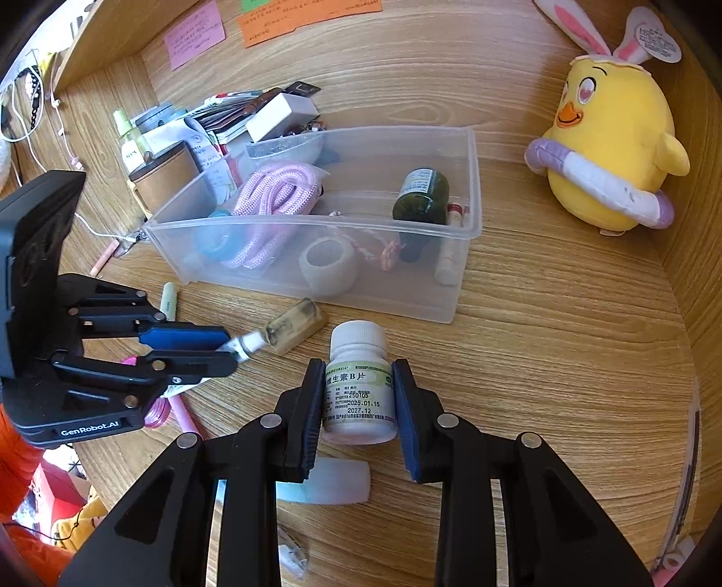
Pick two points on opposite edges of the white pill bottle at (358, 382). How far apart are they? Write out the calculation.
True size ≈ 2.6 cm
Edges: (325, 382), (392, 382)
Size in the image = 392 - 325 = 67 px
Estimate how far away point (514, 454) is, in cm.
6.4
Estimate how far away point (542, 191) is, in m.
0.24
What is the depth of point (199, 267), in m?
0.21
